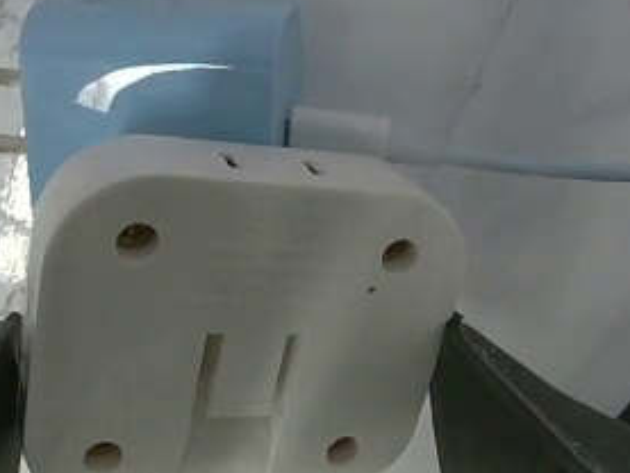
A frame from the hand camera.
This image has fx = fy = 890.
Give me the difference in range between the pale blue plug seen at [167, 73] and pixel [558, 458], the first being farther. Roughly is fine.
Roughly 0.04 meters farther from the camera.
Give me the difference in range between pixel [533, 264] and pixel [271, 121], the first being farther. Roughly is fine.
Roughly 0.04 meters farther from the camera.
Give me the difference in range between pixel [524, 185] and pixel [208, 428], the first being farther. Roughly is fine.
Roughly 0.03 meters farther from the camera.
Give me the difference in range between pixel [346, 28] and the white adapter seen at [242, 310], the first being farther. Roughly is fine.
Roughly 0.03 meters farther from the camera.
